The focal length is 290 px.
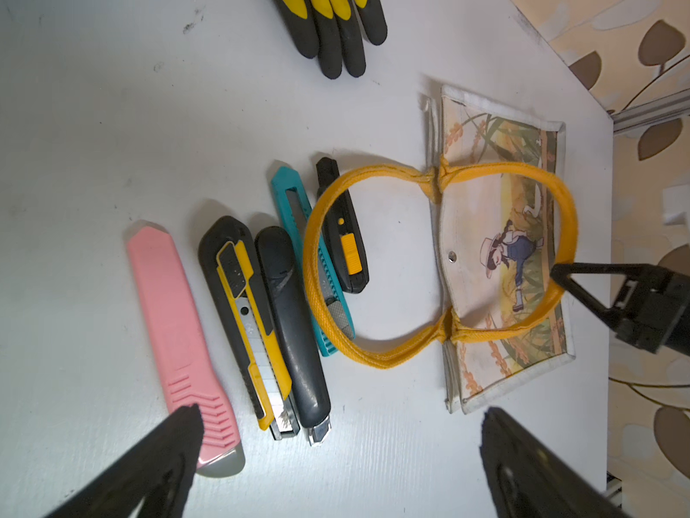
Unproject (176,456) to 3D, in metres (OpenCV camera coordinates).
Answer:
(-0.048, 0.052, 0.081)

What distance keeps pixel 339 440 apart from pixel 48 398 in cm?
19.3

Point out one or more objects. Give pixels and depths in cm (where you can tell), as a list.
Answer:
- teal knife (293,210): 22.3 cm
- pink knife (179,331): 17.5 cm
- black-and-yellow knife (241,314): 19.1 cm
- short black knife (343,234): 24.0 cm
- dark grey knife (291,322): 20.9 cm
- inner handle (569,214)

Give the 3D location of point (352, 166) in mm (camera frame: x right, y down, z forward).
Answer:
(6, -78, 260)

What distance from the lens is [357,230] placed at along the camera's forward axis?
0.25 metres

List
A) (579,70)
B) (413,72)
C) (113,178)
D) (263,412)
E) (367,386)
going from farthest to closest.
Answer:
(579,70) > (413,72) > (367,386) > (263,412) > (113,178)

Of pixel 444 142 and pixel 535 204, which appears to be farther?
pixel 535 204

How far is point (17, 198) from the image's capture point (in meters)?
0.15

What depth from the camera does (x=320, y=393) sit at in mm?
223

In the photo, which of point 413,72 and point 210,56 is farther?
point 413,72

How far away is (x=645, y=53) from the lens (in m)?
0.51

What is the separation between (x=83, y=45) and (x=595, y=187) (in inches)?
29.66

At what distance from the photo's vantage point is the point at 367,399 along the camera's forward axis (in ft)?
0.86

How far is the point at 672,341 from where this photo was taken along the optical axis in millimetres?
272

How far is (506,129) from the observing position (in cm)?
40.0

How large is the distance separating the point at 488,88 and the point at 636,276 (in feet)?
0.87

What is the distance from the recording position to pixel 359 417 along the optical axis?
25.6 centimetres

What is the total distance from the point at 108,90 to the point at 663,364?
3.015 feet
